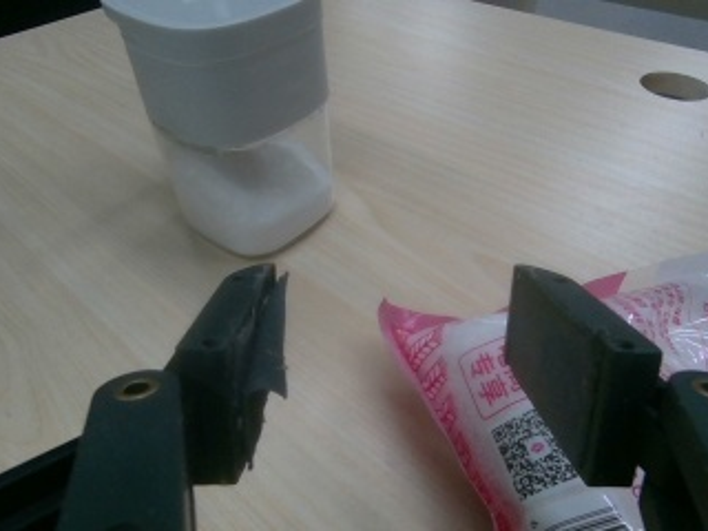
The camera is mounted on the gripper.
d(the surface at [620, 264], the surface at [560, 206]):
5 cm
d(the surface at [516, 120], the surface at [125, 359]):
29 cm
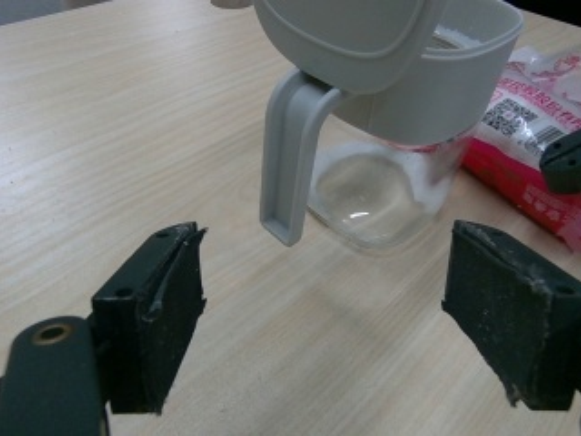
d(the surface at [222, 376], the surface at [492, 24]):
18 cm
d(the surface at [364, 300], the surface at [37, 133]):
24 cm
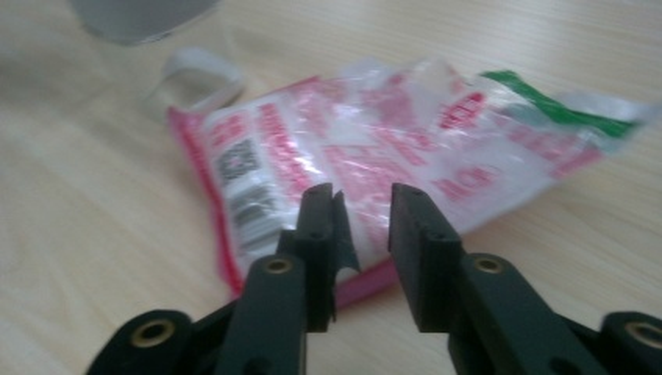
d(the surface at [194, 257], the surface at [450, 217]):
13 cm
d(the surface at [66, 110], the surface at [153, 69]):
11 cm
